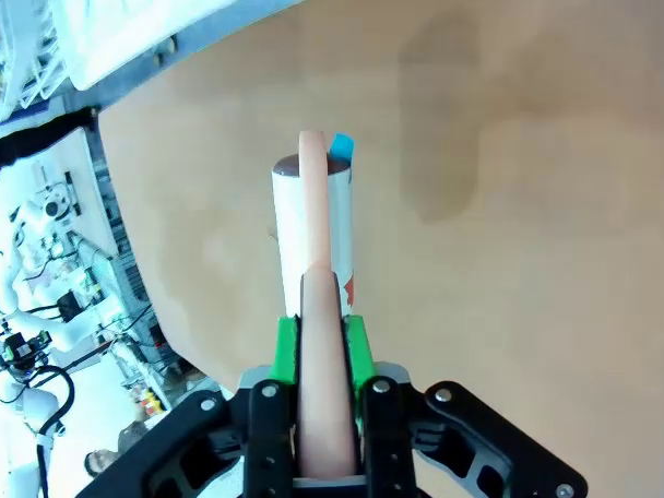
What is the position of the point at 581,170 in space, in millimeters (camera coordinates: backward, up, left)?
(-203, 47, -151)

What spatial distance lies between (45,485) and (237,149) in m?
0.948

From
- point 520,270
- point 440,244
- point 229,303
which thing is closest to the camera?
point 520,270

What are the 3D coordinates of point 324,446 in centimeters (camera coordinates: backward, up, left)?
(-10.0, -5.4, 0.2)

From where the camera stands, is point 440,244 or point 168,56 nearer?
point 440,244

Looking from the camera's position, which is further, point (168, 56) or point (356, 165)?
point (168, 56)

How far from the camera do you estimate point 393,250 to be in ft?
1.099

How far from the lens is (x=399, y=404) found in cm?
10.3

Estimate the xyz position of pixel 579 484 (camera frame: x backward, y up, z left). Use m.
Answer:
(-0.069, -0.056, -0.059)

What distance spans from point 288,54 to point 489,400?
0.361 metres

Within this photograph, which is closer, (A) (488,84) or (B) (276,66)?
(A) (488,84)

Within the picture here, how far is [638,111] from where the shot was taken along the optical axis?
164 mm

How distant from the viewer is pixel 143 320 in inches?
71.57

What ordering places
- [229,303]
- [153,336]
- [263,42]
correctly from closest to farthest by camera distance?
[263,42]
[229,303]
[153,336]

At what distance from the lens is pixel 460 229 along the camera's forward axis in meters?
0.282

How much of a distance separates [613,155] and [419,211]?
0.502 ft

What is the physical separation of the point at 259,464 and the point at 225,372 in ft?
2.320

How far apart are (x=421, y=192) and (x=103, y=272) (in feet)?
6.682

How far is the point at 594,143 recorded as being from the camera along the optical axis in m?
0.191

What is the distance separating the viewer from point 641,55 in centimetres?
14.8

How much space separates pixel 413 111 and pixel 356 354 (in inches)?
7.92

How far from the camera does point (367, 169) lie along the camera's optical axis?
321 millimetres

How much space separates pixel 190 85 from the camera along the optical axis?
1.521 feet
